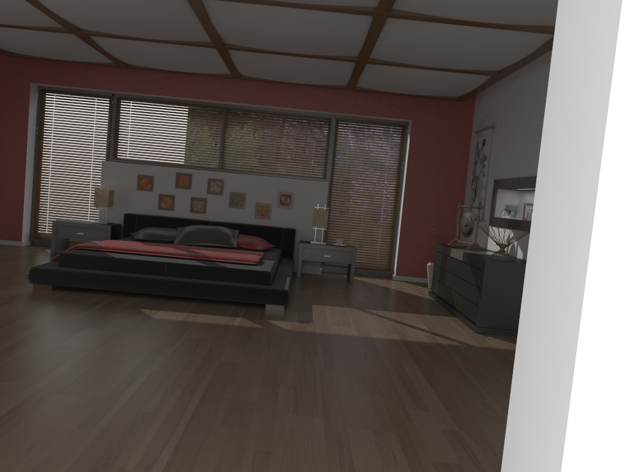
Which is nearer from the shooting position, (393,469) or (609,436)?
(609,436)

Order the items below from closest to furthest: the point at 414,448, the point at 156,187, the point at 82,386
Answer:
the point at 414,448, the point at 82,386, the point at 156,187

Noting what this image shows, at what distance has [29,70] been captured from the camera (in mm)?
6930

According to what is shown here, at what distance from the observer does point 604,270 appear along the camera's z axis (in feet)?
2.43

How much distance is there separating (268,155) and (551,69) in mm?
6519

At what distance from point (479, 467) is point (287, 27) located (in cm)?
354

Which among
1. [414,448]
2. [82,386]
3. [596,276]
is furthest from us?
[82,386]

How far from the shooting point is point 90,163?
7.21 metres

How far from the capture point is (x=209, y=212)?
23.0ft

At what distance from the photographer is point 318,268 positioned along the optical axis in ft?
23.2

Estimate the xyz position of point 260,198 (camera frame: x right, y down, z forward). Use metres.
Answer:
(-0.69, -0.49, 7.00)

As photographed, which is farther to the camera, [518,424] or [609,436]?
[518,424]

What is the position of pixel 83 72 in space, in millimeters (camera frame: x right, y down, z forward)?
(-2948, -2079, 6943)

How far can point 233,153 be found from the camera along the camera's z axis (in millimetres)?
7226

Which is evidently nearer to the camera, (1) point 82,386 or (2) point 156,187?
(1) point 82,386

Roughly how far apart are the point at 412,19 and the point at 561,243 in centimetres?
359

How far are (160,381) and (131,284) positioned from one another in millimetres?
2029

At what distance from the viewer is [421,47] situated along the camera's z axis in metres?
4.58

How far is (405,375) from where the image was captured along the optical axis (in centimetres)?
321

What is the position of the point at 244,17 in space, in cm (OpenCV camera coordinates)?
(-56, -172, 430)

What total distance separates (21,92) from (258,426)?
6.37 m

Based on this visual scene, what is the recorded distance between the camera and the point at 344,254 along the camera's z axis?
663 cm

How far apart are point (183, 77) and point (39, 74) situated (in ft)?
6.03
